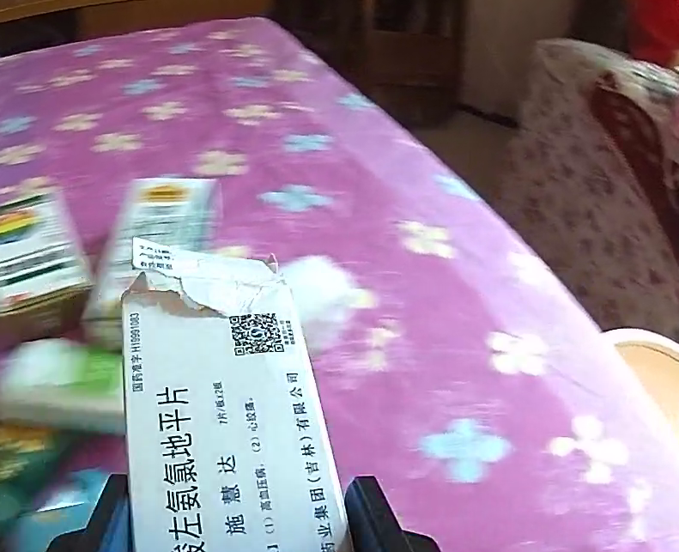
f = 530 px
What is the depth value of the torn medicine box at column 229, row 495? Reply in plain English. Around 99 millimetres.
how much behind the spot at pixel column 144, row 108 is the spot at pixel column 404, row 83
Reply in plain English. Just about 1003 millimetres.
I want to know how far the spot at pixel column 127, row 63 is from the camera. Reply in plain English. Close to 564 millimetres.
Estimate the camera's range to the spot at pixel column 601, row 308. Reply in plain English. Roughly 901 millimetres from the viewpoint.
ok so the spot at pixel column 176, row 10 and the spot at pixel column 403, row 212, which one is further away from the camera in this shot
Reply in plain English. Farther: the spot at pixel column 176, row 10
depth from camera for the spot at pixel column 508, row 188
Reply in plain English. The depth is 1106 millimetres.
